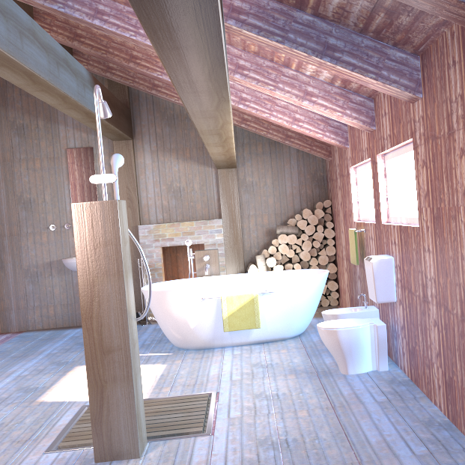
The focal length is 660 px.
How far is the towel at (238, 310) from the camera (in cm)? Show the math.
Endpoints: (222, 312), (259, 312)
Real size: about 36.6 cm
Size in pixels = 259 - 222 = 37 px
Distance = focal length * real size / size in pixels = 660 * 36.6 / 37 = 652.9 cm
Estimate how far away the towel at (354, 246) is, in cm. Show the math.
Endpoints: (353, 228), (355, 265)
Real size: about 37.7 cm
Size in pixels = sqrt((355 - 353)^2 + (265 - 228)^2) = 37 px
Distance = focal length * real size / size in pixels = 660 * 37.7 / 37 = 672.5 cm
